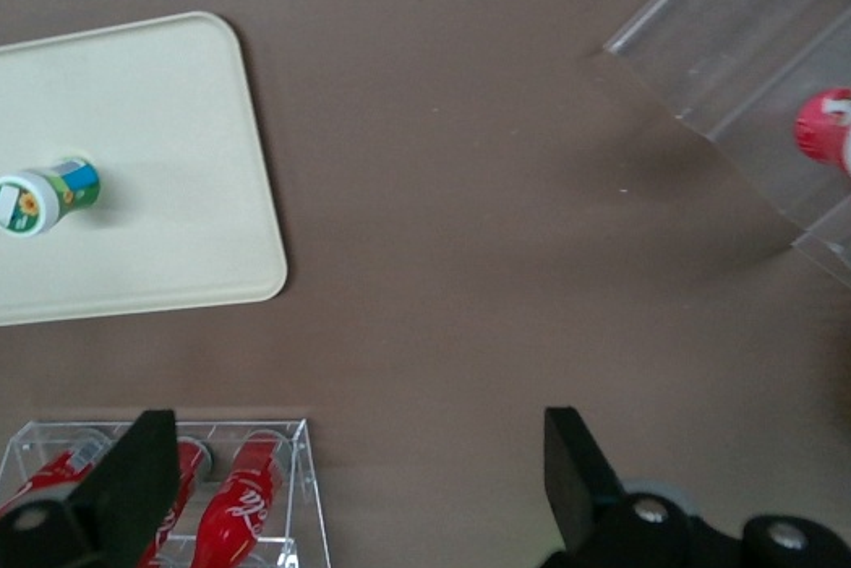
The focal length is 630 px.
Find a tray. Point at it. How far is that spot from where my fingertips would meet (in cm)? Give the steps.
Where the fingertips would meet: pixel (364, 412), depth ≈ 15.5 cm
Tray: pixel (185, 213), depth ≈ 58.4 cm
Ahead = object depth − fingertip depth = 58.4 − 15.5 = 42.9 cm
Right of the fingertips ≈ -19.4 cm
Down from the fingertips ≈ -3.8 cm
Straight-line distance = √(ahead² + right² + down²) = √(42.9² + (-19.4)² + (-3.8)²) = 47.2 cm
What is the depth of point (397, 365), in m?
0.605
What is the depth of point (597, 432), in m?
0.600
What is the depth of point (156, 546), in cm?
54.4
